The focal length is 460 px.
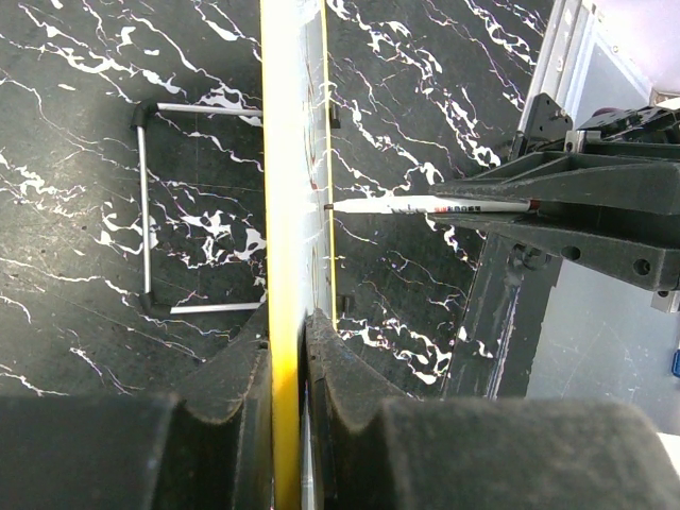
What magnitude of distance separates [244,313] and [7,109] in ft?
0.705

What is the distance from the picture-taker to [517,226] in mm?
265

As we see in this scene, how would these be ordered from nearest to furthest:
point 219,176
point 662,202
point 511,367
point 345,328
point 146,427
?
point 146,427 < point 662,202 < point 219,176 < point 345,328 < point 511,367

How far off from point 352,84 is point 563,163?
22.5 centimetres

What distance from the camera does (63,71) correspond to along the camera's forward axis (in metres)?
0.300

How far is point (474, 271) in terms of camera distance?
504mm

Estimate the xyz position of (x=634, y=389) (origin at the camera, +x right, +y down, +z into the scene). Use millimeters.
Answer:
(405, 186, 665)

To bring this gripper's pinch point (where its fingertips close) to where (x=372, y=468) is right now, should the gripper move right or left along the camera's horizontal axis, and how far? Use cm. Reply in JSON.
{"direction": "right", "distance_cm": 1.9}

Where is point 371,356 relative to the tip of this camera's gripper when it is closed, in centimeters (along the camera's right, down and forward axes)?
(4.4, 7.3, 27.4)

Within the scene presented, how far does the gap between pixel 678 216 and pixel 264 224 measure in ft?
0.866

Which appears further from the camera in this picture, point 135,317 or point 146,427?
point 135,317

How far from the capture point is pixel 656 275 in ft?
0.736

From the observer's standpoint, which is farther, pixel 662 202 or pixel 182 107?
pixel 182 107

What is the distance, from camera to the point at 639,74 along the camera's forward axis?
73.7 cm

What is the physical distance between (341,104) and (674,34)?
1.809ft

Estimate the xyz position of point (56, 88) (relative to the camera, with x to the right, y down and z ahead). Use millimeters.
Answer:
(-194, -114, 297)

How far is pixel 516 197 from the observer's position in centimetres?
26.2

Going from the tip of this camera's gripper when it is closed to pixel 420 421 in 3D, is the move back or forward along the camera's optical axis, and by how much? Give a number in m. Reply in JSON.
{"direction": "back", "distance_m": 0.116}

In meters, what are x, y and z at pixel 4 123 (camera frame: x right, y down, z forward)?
(-0.218, -0.086, 0.278)

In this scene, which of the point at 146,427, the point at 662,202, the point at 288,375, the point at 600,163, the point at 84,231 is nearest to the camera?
the point at 146,427

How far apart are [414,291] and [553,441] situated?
1.405 ft

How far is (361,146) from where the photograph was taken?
43.6 centimetres

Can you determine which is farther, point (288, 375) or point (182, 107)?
point (182, 107)

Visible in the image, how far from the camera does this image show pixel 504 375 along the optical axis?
51.6cm

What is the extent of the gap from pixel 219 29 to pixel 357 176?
172 mm

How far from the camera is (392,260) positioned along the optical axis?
1.460 feet

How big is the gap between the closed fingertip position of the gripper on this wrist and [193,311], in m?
0.211
